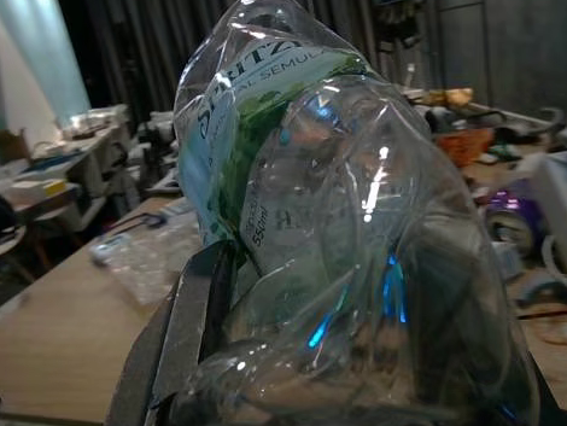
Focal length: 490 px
**How far from the camera would you say point x=331, y=98 is in inches? A rough figure will do.**
Roughly 4in

**Measure the straight-line distance from point x=368, y=141 to point x=278, y=100. Give it in inches. A rough figure will do.**
Roughly 1in

**Determine whether point x=343, y=110 is positioned at a distance of less than 1.7in from the camera.**
No

**Estimate depth: point x=368, y=141. Give it in inches. A rough figure will do.**
Roughly 3in

**How far are point x=343, y=110 and point x=545, y=311 from each other in inches? A rough figure will do.**
Roughly 15in

**Between point x=278, y=100 and point x=545, y=311, what's closest to the camera?**
Point x=278, y=100

**how far away is point x=315, y=31 from the camera in this shot
Give it in inches. A rough figure will do.**
Roughly 5in

**What's the camera depth reading for point x=328, y=89 in inches? A rough figure will do.**
Roughly 4in

